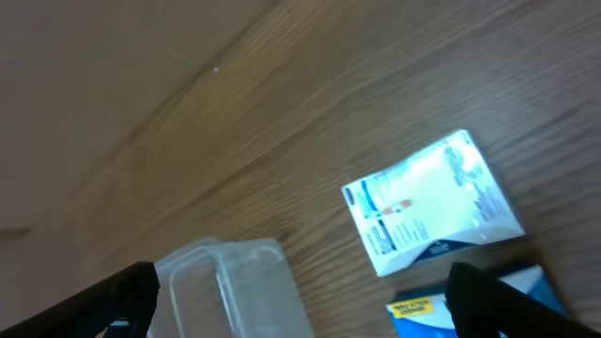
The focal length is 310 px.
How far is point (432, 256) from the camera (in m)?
0.225
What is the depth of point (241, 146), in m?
0.381
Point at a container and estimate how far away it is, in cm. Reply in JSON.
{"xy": [199, 304], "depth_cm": 40.8}
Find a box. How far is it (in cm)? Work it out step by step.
Pixel: (428, 206)
Edges: (363, 244), (494, 180)
Span in pixels = √((494 - 363)² + (244 - 180)²) = 146 px
Real span ≈ 10.7 cm
Depth = focal length × real span / span in pixels = 310 × 10.7 / 146 = 22.7 cm
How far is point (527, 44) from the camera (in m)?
0.229
